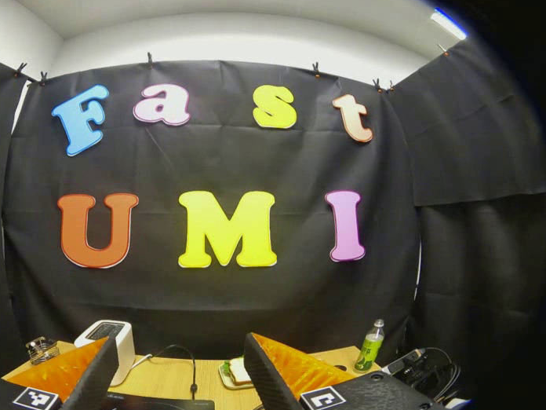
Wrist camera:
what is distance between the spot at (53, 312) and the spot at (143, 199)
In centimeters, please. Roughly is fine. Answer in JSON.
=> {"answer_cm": 65}
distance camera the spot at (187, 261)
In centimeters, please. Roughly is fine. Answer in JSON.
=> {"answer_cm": 83}
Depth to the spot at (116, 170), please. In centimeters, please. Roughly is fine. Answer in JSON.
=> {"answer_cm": 80}
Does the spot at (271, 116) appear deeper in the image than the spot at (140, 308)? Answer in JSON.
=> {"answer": true}
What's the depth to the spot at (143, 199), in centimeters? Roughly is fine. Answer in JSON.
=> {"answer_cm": 81}
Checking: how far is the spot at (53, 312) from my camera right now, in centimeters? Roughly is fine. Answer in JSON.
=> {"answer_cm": 59}
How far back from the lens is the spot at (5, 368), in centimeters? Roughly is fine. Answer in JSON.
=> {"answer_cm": 31}
